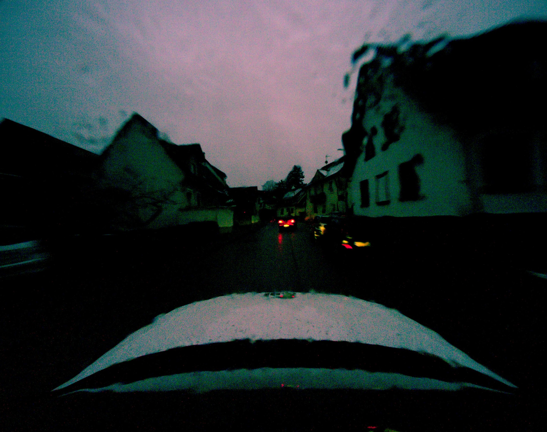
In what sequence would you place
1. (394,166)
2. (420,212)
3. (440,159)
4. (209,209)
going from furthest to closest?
(209,209) → (394,166) → (420,212) → (440,159)

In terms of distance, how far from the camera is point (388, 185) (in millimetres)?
10153

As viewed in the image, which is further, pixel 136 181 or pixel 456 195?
pixel 136 181

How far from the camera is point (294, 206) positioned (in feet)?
179

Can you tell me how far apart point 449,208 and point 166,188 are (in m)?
17.3

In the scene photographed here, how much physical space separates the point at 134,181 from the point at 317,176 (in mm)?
27371

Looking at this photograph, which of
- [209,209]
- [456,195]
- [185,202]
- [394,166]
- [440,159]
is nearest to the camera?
[456,195]

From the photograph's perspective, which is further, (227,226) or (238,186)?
(238,186)

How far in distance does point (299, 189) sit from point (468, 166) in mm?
51248

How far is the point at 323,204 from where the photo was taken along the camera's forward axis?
3384 cm

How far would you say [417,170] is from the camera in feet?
26.2

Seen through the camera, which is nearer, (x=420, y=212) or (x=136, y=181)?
(x=420, y=212)

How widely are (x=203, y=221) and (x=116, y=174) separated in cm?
799

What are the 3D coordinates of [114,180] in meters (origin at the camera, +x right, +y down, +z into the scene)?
(-12.88, -2.69, 16.17)

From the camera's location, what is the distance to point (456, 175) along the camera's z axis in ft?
20.6

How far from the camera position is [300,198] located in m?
53.7

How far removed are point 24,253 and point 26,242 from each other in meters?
0.27

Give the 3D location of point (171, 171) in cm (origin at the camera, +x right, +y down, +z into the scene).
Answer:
(-842, -337, 1622)

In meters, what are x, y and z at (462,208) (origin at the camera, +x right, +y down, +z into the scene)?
(5.64, -0.20, 6.23)

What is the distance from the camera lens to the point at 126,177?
53.0ft

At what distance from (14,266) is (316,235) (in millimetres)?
11258

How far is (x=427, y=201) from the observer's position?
7533 millimetres

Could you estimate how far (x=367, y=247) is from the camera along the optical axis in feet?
23.9
